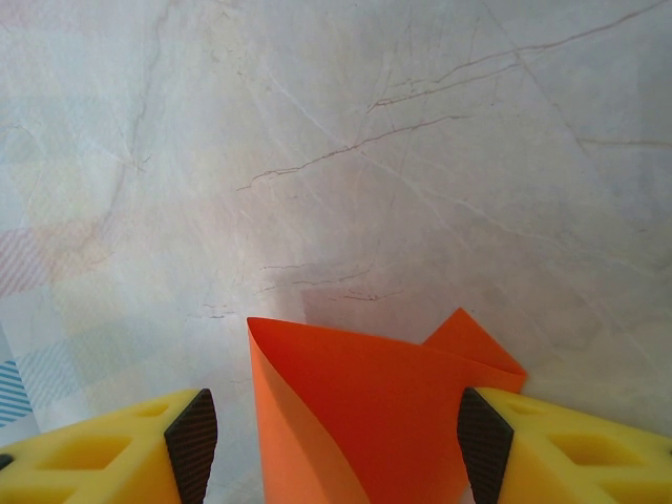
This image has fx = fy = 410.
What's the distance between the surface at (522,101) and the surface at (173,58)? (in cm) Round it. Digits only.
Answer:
11
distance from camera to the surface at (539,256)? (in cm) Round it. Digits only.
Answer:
7
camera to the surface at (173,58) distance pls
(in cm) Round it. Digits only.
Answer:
13
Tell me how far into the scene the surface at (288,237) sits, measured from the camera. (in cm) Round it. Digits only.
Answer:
12
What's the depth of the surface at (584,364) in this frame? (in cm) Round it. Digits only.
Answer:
7
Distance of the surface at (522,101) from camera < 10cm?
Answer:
Yes.
